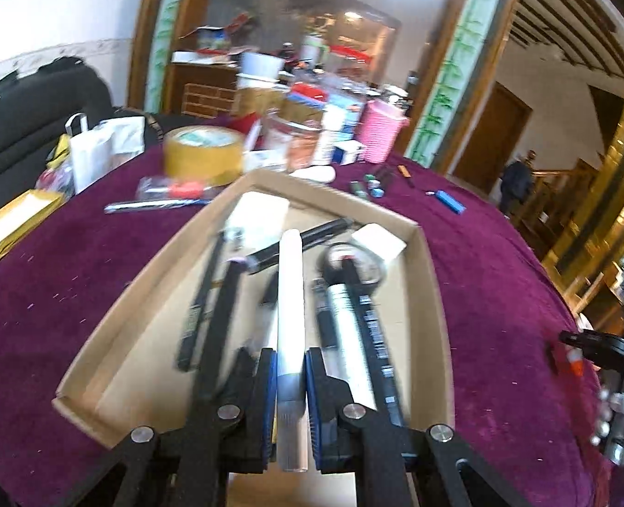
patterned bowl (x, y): not in this picture
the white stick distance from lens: 12.7 cm
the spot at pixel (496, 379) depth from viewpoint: 22.4 cm
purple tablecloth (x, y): (500, 271)
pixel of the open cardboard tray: (435, 303)
